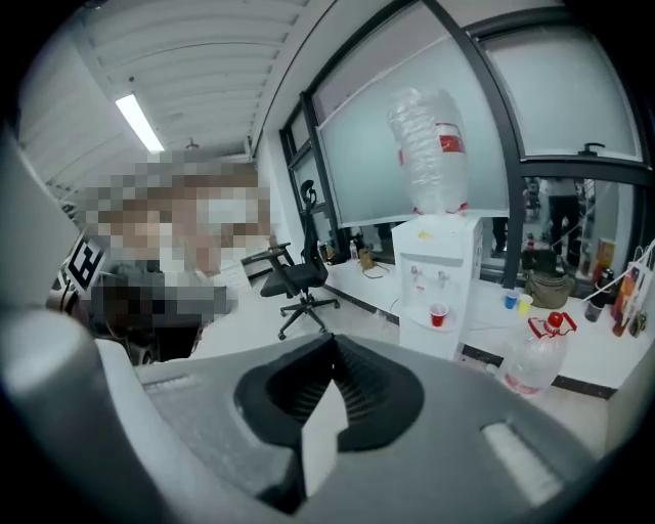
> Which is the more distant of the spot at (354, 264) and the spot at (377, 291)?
spot at (354, 264)
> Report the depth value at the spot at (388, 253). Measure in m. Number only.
1.60
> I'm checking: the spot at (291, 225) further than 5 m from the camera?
no
